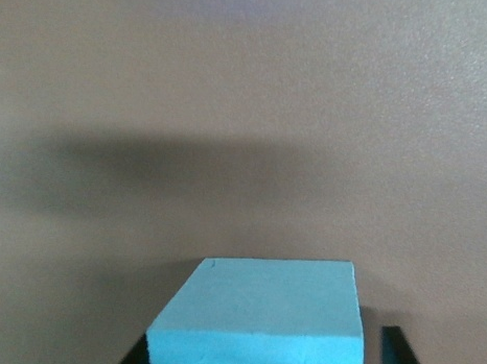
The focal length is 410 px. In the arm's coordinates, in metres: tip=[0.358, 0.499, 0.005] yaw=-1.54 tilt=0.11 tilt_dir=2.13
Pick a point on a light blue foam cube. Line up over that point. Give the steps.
Light blue foam cube: pixel (256, 343)
Spot straight below the gripper: (275, 336)
Gap right in the image ≈ 0.004 m
Gap up in the image ≈ 0.027 m
Image right, in the arm's axes = (cos(yaw), sin(yaw)) = (cos(-1.54), sin(-1.54)) = (0.031, -1.000)
Image up, in the arm's axes = (-sin(yaw), cos(yaw)) = (1.000, 0.031)
Move = gap right × image right + gap up × image up = 0.004 × (0.031, -1.000) + 0.027 × (1.000, 0.031) = (0.027, -0.003) m
Target = tip + move = (0.358, 0.499) + (0.027, -0.003) = (0.385, 0.496) m
Distance to move = √(0.027² + (-0.003)²) = 0.027 m
Lined up before moving (within 0.02 m)? 0.027 ≥ 0.02, so no
